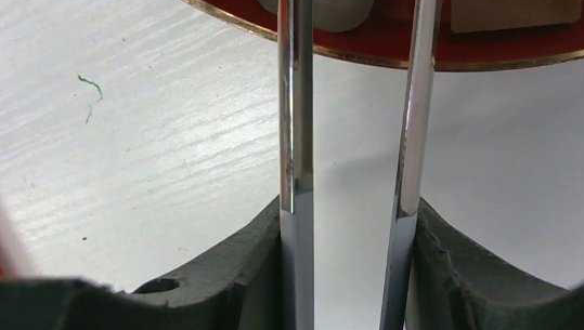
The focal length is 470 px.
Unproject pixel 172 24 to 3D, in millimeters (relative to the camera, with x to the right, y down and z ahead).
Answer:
(-39, -47, 161)

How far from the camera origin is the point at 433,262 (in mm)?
86

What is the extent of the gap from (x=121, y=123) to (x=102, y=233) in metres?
0.05

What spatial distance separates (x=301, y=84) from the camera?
0.10 m

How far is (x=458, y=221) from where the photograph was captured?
172 mm

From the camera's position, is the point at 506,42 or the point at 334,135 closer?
the point at 506,42

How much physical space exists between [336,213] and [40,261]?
0.13 metres

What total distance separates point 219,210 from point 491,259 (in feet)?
0.40

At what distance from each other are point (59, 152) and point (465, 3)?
0.512ft

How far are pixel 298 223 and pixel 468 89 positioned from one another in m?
0.08

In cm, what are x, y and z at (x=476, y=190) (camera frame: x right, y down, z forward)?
(6.8, 1.0, 16.6)

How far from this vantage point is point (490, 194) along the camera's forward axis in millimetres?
166

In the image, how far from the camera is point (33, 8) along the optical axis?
6.60 inches

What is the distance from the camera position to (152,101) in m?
0.17

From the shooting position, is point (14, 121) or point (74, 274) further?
point (74, 274)

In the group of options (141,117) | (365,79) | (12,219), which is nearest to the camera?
(365,79)

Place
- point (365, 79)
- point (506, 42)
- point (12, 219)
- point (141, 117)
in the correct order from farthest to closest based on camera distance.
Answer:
point (12, 219), point (141, 117), point (365, 79), point (506, 42)

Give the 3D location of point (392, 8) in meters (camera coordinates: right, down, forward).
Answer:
(0.030, -0.047, 0.134)

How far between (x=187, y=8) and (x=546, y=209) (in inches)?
5.75

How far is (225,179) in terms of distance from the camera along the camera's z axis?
7.17 inches

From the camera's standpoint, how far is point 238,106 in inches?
6.65

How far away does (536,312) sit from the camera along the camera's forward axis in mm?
41
